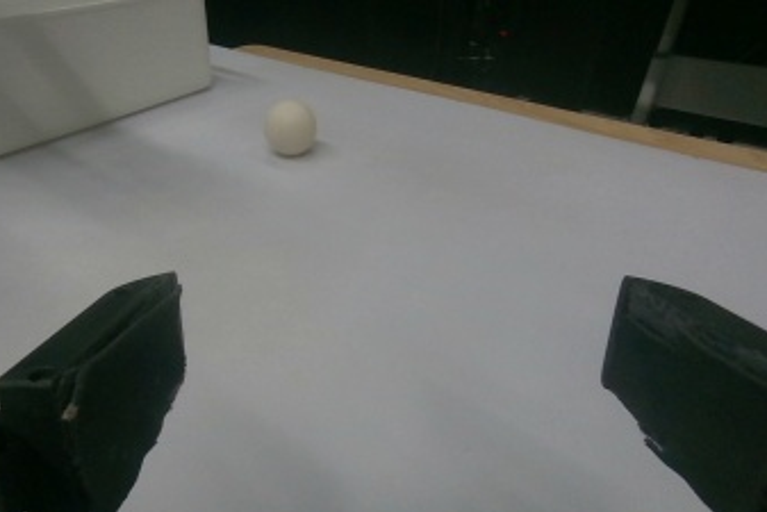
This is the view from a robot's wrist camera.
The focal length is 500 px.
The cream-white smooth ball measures 37 millimetres across.
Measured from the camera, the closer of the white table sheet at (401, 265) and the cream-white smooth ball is the white table sheet.
